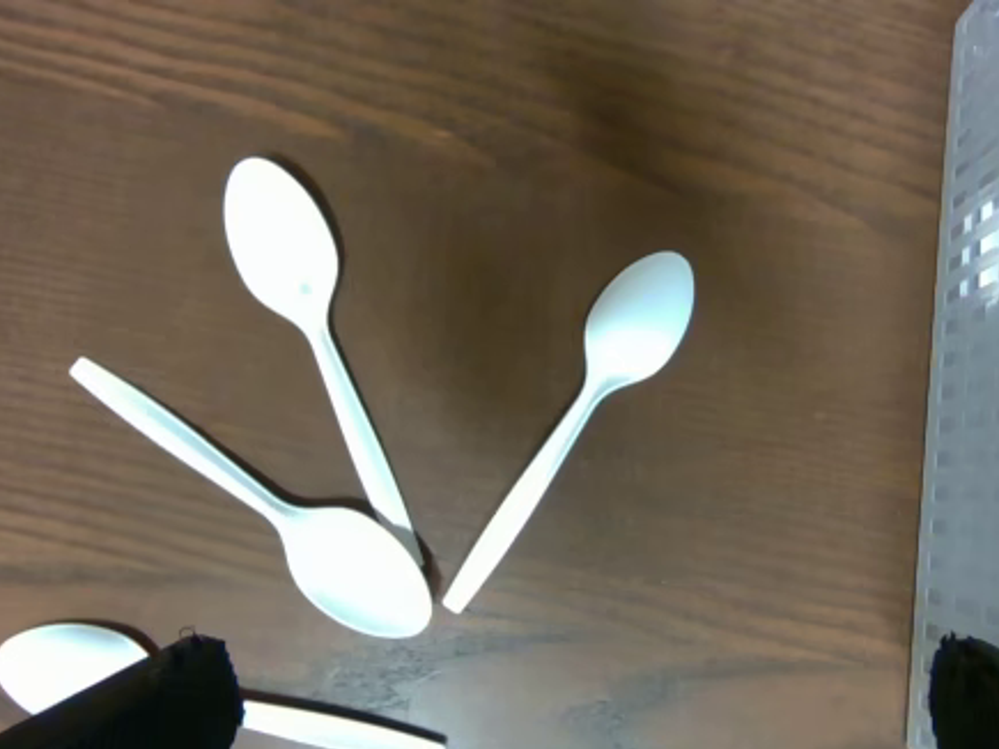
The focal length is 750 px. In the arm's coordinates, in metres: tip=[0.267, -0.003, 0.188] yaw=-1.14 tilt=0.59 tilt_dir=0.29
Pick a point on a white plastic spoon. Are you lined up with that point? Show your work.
White plastic spoon: at (639, 320)
Spot straight below the gripper: (521, 562)
Offset right in the picture ≈ 0.046 m
Offset up in the picture ≈ 0.097 m
Picture right, in the arm's axes = (cos(yaw), sin(yaw)) = (cos(-1.14), sin(-1.14)) = (0.418, -0.909)
Picture up, in the arm's axes = (-sin(yaw), cos(yaw)) = (0.909, 0.418)
Move = offset right × picture right + offset up × picture up = 0.046 × (0.418, -0.909) + 0.097 × (0.909, 0.418) = (0.107, -0.001) m
New position = tip + move = (0.267, -0.003) + (0.107, -0.001) = (0.374, -0.004) m
Length of the move = √(0.107² + (-0.001)²) = 0.107 m
Lined up (within 0.02 m)? 0.107 ≥ 0.02, so no
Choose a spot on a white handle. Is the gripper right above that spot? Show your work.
White handle: at (134, 405)
Spot straight below the gripper: (521, 562)
Offset right in the picture ≈ -0.150 m
Offset up in the picture ≈ 0.058 m
Picture right, in the arm's axes = (cos(yaw), sin(yaw)) = (cos(-1.14), sin(-1.14)) = (0.418, -0.909)
Picture up, in the arm's axes = (-sin(yaw), cos(yaw)) = (0.909, 0.418)
Move = offset right × picture right + offset up × picture up = -0.150 × (0.418, -0.909) + 0.058 × (0.909, 0.418) = (-0.010, 0.161) m
New position = tip + move = (0.267, -0.003) + (-0.010, 0.161) = (0.257, 0.158) m
Length of the move = √((-0.010)² + 0.161²) = 0.161 m
Lined up (within 0.02 m)? 0.161 ≥ 0.02, so no
